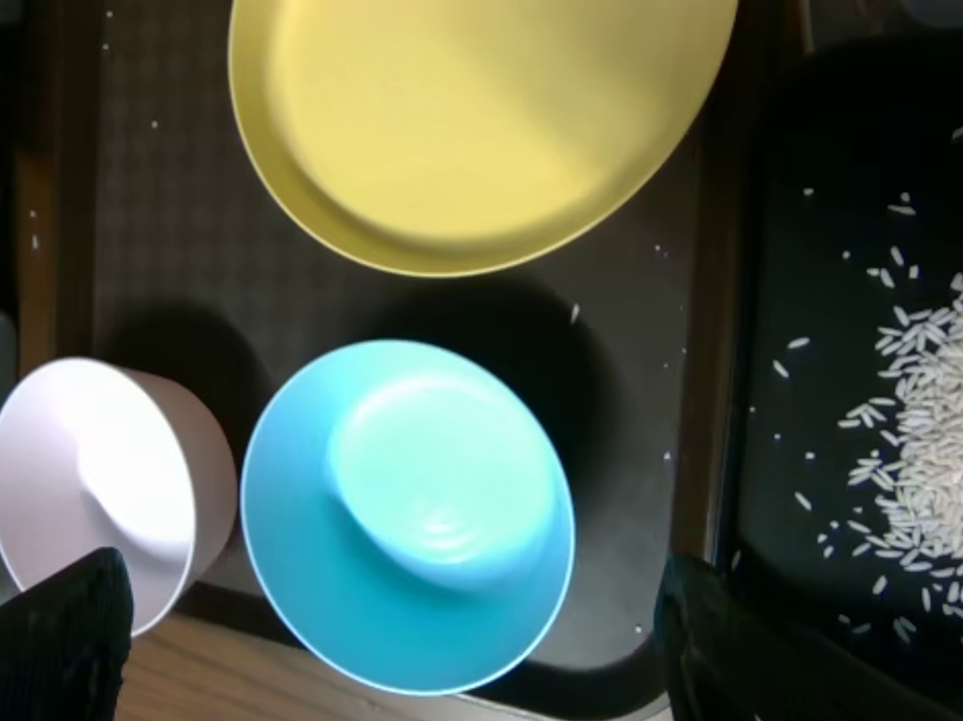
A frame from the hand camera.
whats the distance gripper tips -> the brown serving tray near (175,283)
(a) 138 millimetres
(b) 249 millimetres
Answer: b
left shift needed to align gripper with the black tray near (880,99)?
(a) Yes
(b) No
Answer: b
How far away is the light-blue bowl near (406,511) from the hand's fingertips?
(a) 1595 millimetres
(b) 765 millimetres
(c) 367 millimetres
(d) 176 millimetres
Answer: d
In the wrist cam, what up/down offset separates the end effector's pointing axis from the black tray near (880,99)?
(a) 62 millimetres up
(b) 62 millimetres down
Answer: a
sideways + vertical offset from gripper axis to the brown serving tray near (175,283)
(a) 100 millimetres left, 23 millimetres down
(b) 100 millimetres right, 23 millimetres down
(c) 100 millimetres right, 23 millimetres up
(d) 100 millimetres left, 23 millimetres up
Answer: a
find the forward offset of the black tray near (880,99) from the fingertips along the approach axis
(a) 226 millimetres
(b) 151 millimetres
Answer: b
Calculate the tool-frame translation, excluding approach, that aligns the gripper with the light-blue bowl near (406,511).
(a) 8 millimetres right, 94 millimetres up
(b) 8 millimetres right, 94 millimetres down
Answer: b
